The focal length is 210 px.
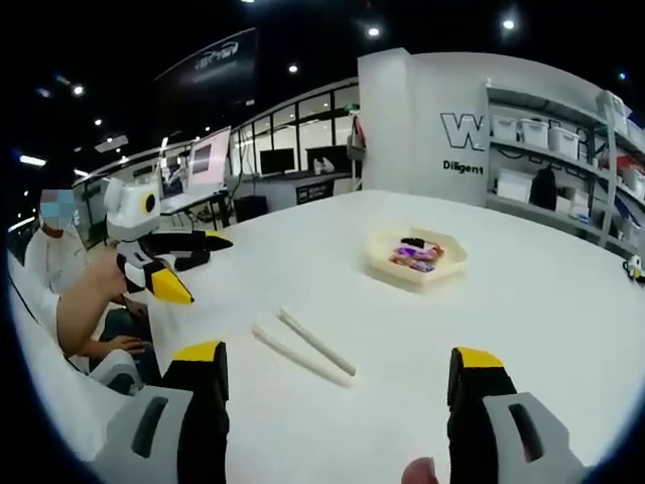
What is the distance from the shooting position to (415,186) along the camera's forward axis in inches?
107.08

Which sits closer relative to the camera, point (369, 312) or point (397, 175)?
point (369, 312)

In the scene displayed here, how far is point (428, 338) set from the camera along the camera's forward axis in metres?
0.226

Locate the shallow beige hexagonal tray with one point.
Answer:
[416, 265]

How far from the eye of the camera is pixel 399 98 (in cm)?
215.9

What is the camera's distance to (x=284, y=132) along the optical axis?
14.943 feet

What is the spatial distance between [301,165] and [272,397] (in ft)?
16.260

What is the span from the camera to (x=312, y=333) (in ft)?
0.809

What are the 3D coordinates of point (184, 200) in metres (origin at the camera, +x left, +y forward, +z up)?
(0.541, 0.613, 0.188)

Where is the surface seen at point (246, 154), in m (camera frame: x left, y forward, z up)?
(2.543, 5.284, 2.792)

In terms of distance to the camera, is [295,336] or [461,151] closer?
[295,336]

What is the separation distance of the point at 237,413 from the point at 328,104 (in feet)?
15.410

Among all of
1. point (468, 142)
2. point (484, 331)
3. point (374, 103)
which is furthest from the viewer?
point (374, 103)

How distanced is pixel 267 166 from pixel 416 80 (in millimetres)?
2522

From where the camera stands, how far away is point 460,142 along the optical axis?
6.954 feet

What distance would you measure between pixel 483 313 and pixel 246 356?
0.324 m

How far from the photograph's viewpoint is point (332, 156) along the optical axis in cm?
315.2

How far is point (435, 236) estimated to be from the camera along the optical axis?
453mm
